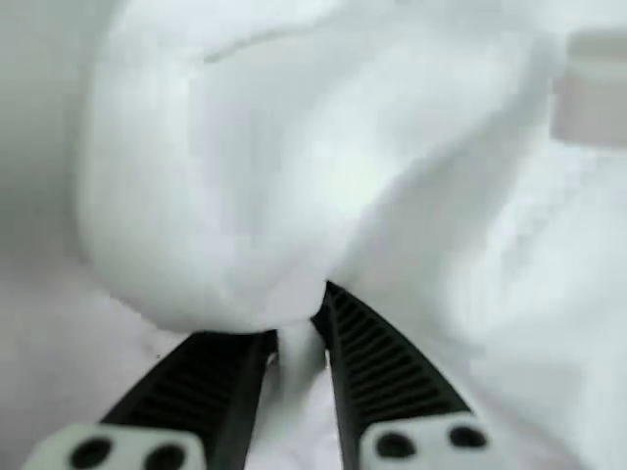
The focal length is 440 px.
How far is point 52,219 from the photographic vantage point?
0.332 feet

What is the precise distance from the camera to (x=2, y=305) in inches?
4.38

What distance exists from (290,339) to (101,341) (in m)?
0.054

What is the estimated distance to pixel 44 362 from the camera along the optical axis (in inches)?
4.77

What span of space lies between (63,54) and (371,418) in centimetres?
9.5

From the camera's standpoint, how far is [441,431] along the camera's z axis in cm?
8.7

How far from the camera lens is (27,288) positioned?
10.9 centimetres

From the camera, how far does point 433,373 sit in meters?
0.108

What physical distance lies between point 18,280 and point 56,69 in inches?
2.08

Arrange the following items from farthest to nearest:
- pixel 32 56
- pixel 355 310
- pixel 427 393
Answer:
pixel 355 310, pixel 427 393, pixel 32 56

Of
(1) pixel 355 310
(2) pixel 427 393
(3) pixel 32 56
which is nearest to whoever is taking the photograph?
(3) pixel 32 56

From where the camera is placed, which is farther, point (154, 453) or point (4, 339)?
point (4, 339)

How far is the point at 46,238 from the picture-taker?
10.3 centimetres

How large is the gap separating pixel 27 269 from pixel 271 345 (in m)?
0.068

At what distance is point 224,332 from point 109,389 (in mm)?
37

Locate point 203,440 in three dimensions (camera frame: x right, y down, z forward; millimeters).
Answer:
(-23, 42, 92)

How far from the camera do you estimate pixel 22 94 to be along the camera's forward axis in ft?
0.282

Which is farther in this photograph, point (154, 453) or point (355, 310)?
point (355, 310)

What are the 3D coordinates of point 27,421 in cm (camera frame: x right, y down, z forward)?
(-8.6, 5.6, 13.3)

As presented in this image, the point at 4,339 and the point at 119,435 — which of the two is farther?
the point at 4,339

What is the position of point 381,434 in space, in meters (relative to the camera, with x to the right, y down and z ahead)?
(0.013, 0.039, 0.086)

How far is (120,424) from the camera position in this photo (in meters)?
0.092

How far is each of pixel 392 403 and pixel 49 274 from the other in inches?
3.40
